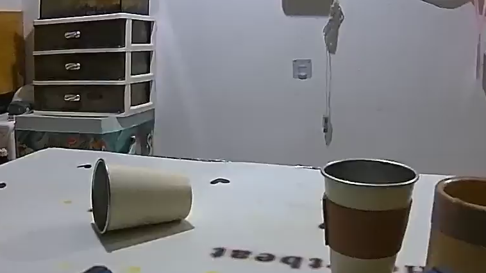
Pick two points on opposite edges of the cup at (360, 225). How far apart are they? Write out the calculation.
True size ≈ 6.7 cm
Edges: (324, 225), (406, 225)
Size in the image = 406 − 324 = 82 px
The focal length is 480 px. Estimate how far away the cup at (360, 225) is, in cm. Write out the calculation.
Depth = focal length × true size / size in the image = 480 × 6.7 / 82 = 39.2 cm
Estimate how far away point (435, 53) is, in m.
1.241
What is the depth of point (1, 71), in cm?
141.4
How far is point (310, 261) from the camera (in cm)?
45.2
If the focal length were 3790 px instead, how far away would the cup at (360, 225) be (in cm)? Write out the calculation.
Depth = focal length × true size / size in the image = 3790 × 6.7 / 82 = 309.7 cm
